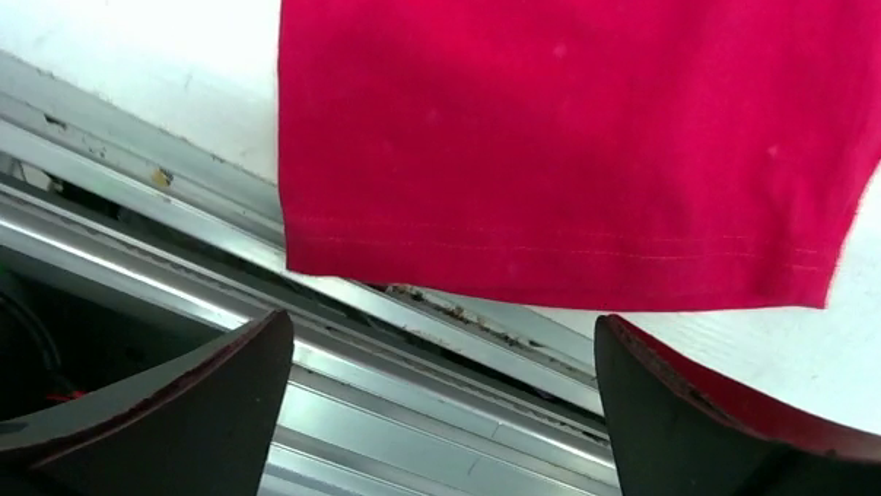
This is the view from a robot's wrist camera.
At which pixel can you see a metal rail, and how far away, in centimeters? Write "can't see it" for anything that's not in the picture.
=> (x=438, y=441), 23cm
